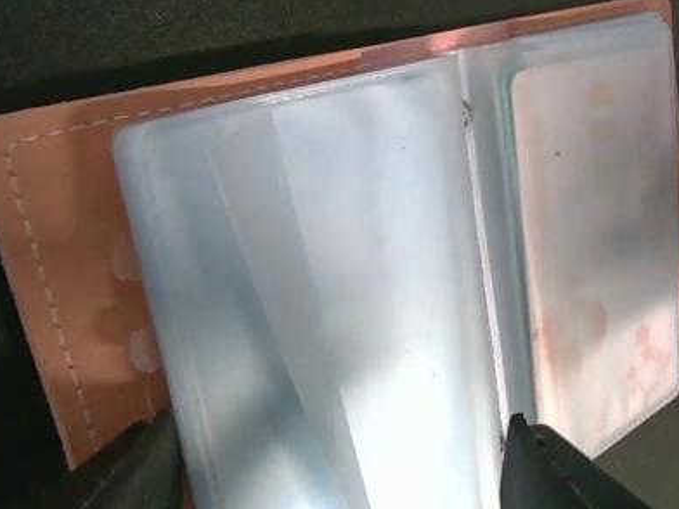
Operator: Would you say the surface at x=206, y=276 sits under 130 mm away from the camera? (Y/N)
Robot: Y.
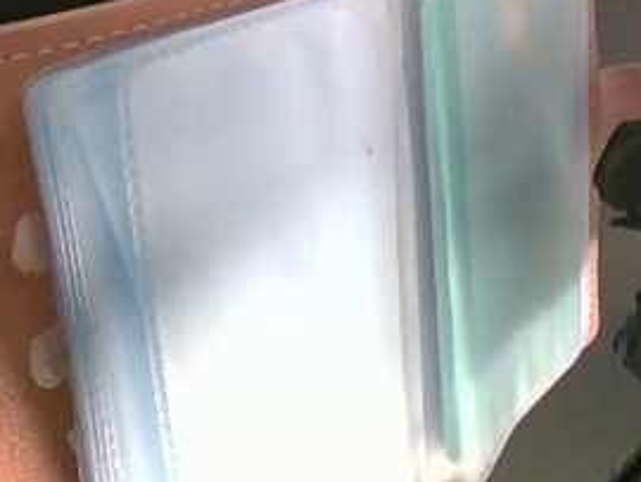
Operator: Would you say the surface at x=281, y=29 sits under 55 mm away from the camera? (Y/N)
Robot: N.
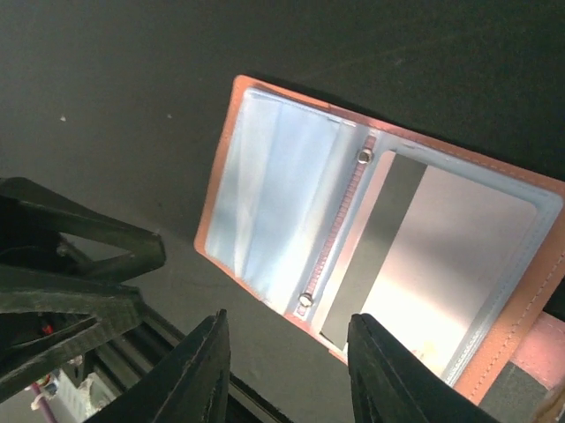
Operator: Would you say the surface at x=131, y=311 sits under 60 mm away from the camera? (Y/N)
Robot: N.
